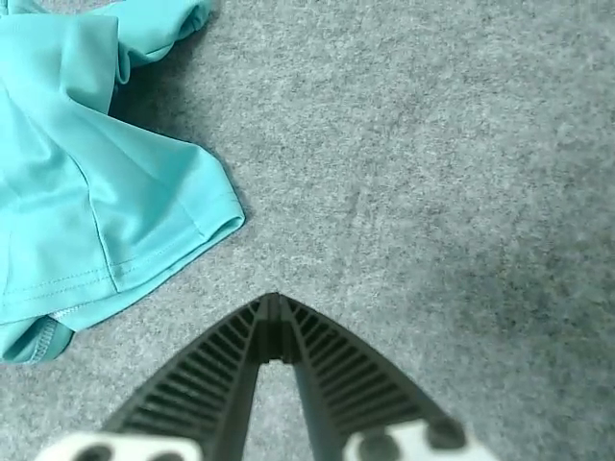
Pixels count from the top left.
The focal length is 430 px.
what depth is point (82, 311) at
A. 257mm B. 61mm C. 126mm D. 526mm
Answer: A
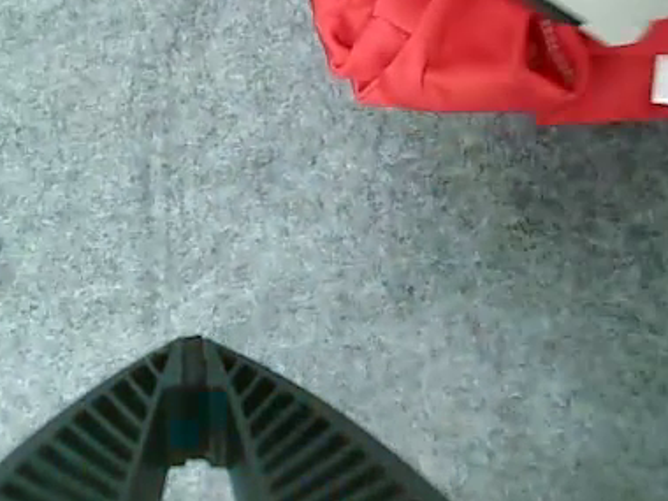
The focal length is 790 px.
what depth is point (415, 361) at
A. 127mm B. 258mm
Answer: B
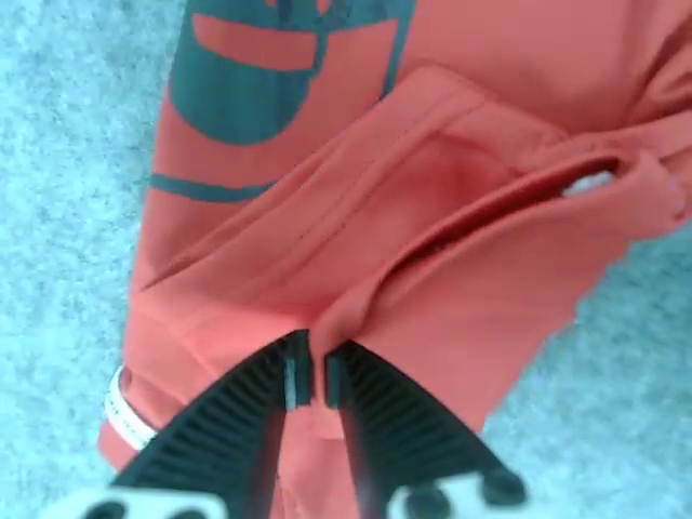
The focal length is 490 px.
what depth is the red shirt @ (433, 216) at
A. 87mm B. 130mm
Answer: B
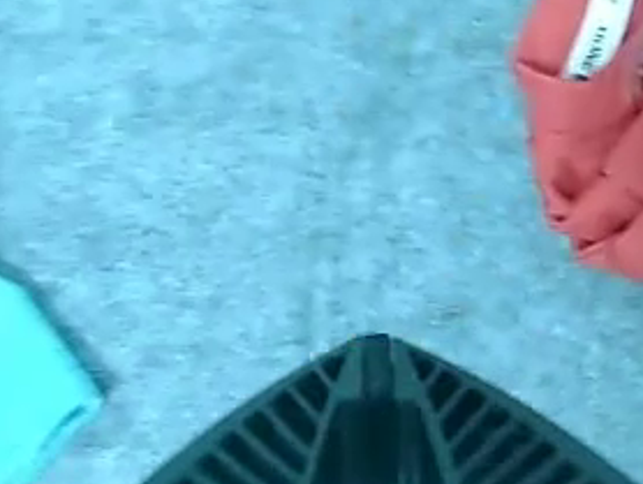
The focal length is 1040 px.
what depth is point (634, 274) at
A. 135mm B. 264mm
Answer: B
